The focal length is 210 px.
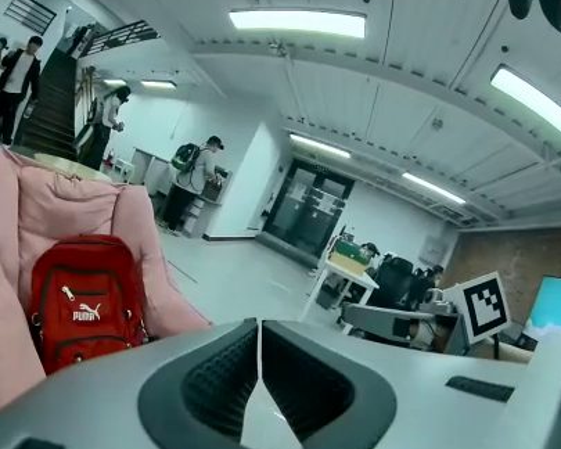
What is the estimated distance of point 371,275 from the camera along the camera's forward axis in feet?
10.806

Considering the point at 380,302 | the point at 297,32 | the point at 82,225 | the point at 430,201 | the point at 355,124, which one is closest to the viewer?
the point at 82,225

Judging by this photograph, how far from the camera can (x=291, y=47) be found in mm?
2093

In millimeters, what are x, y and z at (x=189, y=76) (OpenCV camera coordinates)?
(-1878, -3174, 3624)

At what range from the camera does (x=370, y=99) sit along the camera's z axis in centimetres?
251.5

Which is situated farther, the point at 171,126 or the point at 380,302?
the point at 171,126

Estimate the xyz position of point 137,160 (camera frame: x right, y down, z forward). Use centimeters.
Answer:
(-294.5, -136.0, 364.8)

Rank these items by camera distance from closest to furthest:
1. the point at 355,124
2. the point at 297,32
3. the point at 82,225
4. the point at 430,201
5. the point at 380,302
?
1. the point at 82,225
2. the point at 297,32
3. the point at 380,302
4. the point at 355,124
5. the point at 430,201

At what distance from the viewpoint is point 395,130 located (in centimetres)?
295.2

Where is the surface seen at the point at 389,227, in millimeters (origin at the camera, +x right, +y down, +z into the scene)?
(2533, 82, 4616)

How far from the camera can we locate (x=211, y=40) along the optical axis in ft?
7.684

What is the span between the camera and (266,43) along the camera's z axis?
216.3cm

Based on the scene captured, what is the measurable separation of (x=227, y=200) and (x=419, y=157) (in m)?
3.530

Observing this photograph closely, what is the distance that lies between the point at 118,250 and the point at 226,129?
3654mm

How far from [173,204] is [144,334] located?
2.847m

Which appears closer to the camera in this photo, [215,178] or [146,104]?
[215,178]

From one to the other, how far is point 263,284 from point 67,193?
2.792 meters

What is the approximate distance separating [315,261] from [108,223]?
4.618m

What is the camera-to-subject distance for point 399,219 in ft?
15.045

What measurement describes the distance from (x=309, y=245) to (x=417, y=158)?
2.930m

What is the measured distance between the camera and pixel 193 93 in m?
3.858

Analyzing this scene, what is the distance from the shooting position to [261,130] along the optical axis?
3683mm
